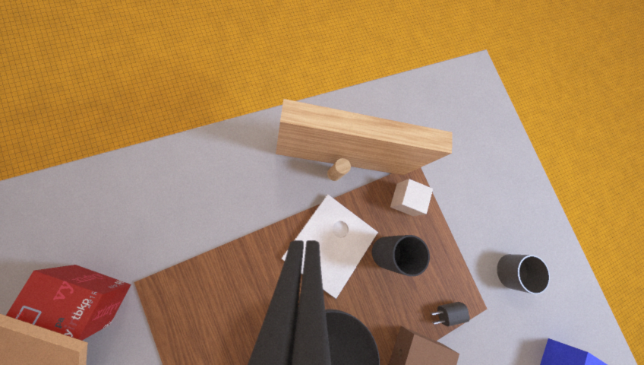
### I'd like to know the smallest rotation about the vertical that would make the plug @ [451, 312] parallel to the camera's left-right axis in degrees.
8 degrees.

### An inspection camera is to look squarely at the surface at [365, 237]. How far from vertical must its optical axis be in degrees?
0 degrees.

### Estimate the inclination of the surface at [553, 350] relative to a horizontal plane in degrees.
90 degrees.

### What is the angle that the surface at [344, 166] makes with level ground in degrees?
0 degrees.

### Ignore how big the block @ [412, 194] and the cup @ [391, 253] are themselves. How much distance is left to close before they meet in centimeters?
4cm.

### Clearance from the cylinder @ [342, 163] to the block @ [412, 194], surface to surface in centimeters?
9cm.

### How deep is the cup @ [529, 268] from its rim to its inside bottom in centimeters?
4cm.

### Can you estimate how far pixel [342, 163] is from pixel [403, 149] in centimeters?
9cm.

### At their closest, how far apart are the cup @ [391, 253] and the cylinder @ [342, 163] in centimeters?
11cm.

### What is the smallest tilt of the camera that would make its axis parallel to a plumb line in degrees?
16 degrees.

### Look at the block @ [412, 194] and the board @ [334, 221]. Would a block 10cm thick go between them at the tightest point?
No.

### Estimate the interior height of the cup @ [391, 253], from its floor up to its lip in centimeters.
7cm.

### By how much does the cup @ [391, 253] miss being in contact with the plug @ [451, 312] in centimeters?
8cm.

